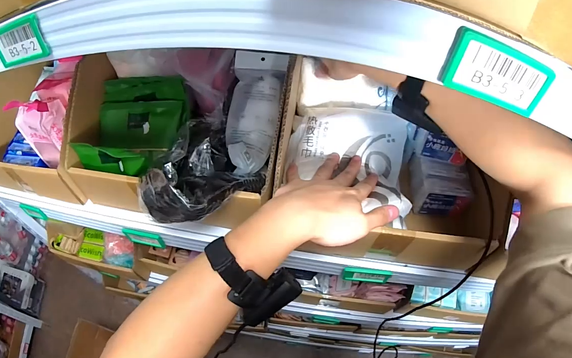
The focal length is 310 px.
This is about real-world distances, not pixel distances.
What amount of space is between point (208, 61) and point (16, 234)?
1.756 m

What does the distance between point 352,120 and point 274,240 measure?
245 mm

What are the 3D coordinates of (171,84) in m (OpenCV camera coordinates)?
(-0.170, -0.145, 0.431)

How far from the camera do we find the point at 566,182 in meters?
0.163

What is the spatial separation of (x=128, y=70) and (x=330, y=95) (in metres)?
0.331

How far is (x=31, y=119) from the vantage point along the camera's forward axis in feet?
1.102

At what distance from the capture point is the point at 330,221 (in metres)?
0.296

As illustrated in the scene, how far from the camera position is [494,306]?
20.9 cm

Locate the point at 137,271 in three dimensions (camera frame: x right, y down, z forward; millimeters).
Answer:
(-360, 215, 663)

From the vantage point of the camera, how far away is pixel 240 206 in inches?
14.20

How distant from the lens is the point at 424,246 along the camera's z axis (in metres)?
0.348

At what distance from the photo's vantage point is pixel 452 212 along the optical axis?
44.3 cm

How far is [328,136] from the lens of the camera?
445mm

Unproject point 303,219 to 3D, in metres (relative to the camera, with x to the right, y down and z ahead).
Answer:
(0.016, 0.037, 0.284)

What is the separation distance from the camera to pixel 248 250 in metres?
0.272

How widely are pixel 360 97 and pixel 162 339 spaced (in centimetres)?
46.0
